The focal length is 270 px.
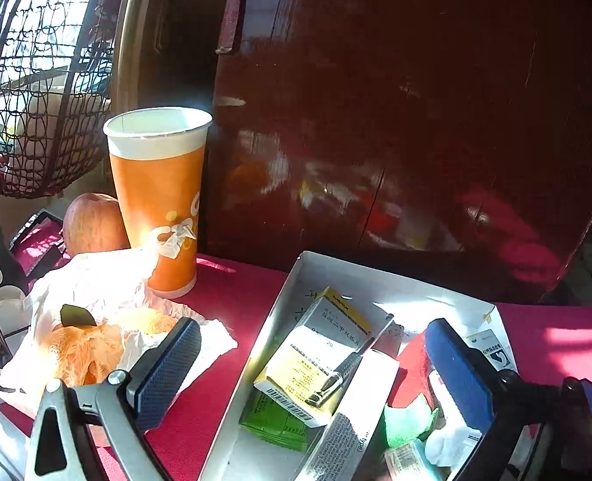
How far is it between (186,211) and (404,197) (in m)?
0.200

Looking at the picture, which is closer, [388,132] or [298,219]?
[388,132]

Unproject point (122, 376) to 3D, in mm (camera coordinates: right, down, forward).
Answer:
(-56, 43, 64)

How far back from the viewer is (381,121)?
0.682 feet

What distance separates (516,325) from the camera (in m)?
0.278

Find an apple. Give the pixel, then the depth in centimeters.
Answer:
(91, 224), 20.6 centimeters

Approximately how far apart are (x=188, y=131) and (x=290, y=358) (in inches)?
6.57

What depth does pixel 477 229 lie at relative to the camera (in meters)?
0.256

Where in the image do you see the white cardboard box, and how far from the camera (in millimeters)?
(403, 294), 277 millimeters

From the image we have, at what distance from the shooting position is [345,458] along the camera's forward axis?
0.120 m

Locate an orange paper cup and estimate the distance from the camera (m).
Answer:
(159, 198), 0.174 m

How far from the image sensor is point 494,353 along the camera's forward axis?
18.1 centimetres

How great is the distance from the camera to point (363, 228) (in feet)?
0.891

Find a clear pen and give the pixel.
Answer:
[353,357]

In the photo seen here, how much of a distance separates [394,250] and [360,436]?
0.201 metres

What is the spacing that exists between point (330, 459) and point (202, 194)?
25.7 cm

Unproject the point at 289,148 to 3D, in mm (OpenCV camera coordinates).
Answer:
(-7, -83, 231)

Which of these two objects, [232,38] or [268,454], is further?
[232,38]

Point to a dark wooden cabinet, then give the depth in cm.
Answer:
(403,119), 20.4 cm

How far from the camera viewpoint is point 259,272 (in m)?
0.301

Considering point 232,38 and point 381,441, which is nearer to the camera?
point 381,441

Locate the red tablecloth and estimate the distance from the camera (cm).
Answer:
(237, 294), 27.0 cm

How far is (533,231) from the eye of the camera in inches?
9.65
